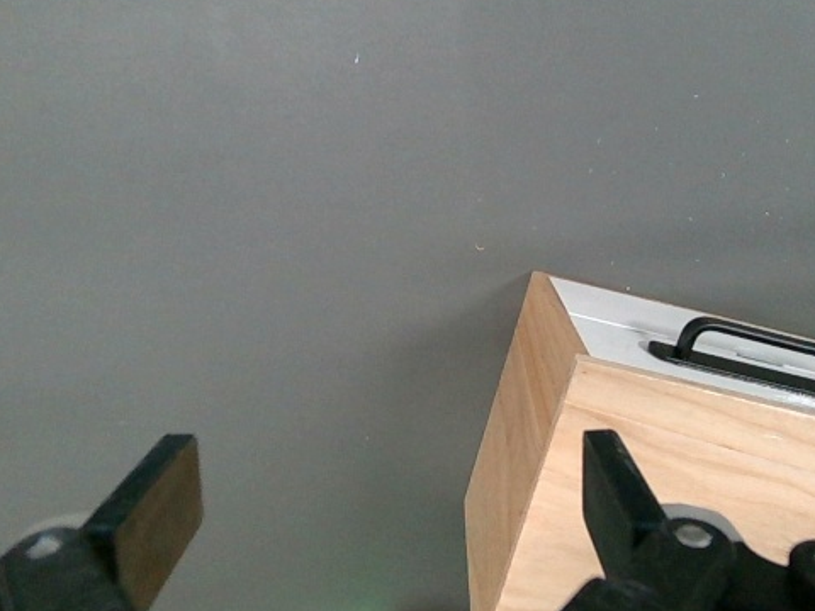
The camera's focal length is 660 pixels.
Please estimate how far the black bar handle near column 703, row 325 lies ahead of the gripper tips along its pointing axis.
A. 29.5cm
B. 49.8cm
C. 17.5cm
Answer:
A. 29.5cm
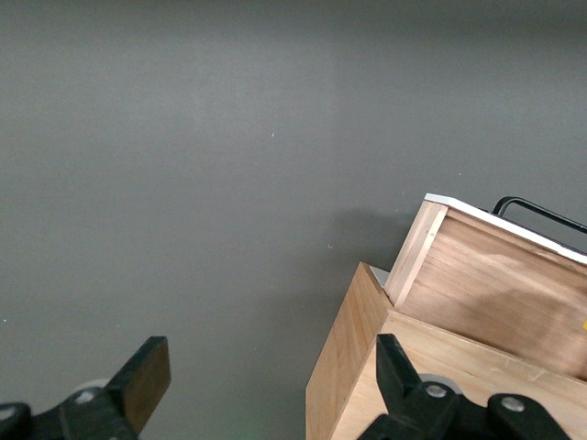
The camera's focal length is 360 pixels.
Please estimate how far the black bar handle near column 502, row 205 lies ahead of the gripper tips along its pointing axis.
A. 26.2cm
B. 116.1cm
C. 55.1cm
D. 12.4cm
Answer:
A. 26.2cm
